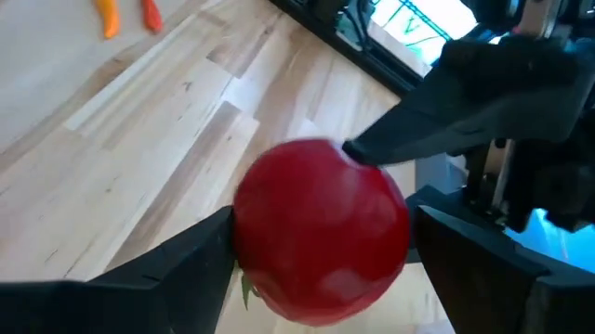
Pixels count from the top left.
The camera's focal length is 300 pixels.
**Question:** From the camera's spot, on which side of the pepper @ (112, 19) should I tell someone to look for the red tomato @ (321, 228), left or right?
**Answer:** right

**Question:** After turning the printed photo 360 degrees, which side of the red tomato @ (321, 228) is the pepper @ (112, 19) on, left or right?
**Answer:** left

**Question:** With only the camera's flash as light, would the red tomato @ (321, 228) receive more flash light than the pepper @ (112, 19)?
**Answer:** yes

